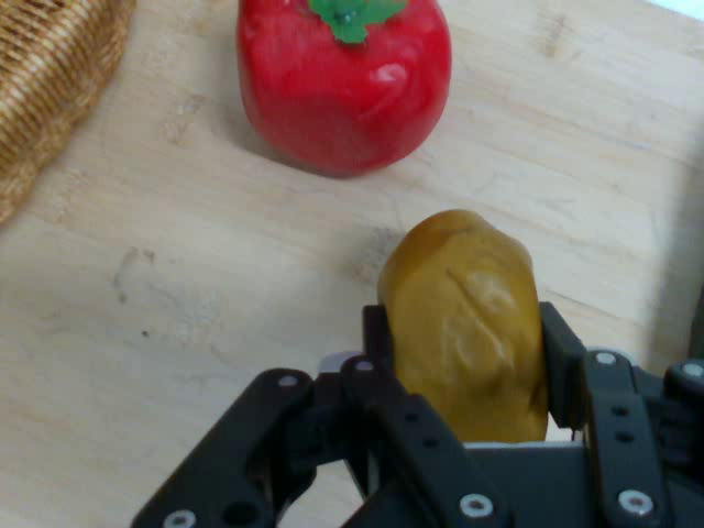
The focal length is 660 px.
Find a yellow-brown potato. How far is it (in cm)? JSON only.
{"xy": [468, 319], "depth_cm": 16.9}
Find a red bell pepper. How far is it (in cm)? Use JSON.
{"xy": [344, 83], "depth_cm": 21.2}
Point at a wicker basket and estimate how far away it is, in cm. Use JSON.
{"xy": [44, 77], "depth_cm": 22.7}
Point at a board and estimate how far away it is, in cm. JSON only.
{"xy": [198, 286], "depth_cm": 24.4}
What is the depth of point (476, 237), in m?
0.18
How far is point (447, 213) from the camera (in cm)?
20.2
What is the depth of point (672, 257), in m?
0.26
